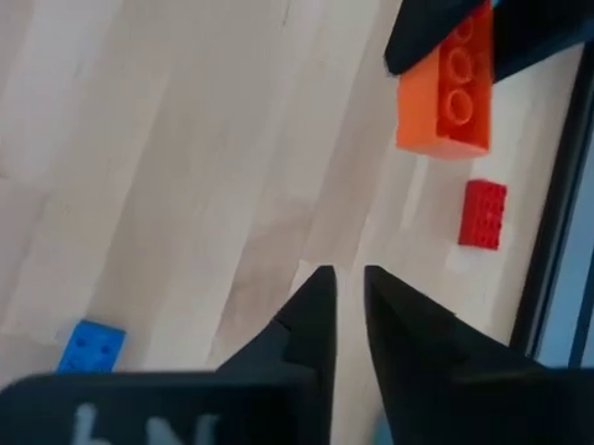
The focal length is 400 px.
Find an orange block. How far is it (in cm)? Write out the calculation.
Location: (446, 87)
Opposite edges: (400, 78), (492, 81)
Size in the image = √((492 − 400)² + (81 − 78)²) = 92 px
Real size ≈ 3.6 cm
Distance from the camera = focal length × real size ÷ size in the image = 400 × 3.6 ÷ 92 = 15.7 cm
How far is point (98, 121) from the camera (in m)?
0.284
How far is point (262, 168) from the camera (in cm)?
32.4
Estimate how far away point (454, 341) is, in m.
0.066
